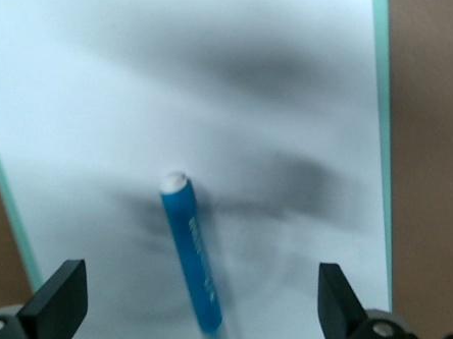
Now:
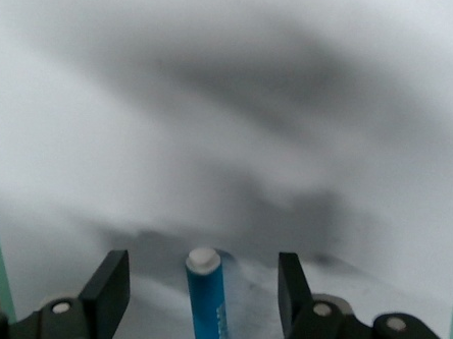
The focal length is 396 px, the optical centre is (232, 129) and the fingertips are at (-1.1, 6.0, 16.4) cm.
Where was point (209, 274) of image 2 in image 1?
[178, 192]
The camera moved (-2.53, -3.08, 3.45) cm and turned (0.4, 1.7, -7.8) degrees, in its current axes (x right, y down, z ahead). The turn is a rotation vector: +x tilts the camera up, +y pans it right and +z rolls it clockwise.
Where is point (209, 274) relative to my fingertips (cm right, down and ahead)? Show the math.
Same point in image 1: (178, 192)
Lens distortion: small
Corrected for the turn = (178, 192) rotated by (-0.4, -1.7, 7.8) degrees = (158, 186)
Parallax in y = 186 - 274 = -88 px
Pixels from centre = 186 - 129 = 57 px
Depth = (focal length × move down - pixels from centre × move ahead) / parallax = (396 × (-3.08) - 57 × 3.45) / (-88) = (-1219.68 - 196.65) / (-88) = -1416.33 / (-88) = 16.1 cm
Right of the camera = (x - centre x) × depth / focal length = (209 - 232) × 16.1 / 396 = -0.9 cm
Down from the camera = (y - centre y) × depth / focal length = (274 - 129) × 16.1 / 396 = 5.9 cm
From the fingertips = (right, down, depth) - fingertips = (-0.9, 5.9, 16.1) - (-1.1, 6.0, 16.4) = (0.2, -0.1, -0.3) cm
Between the fingers? yes
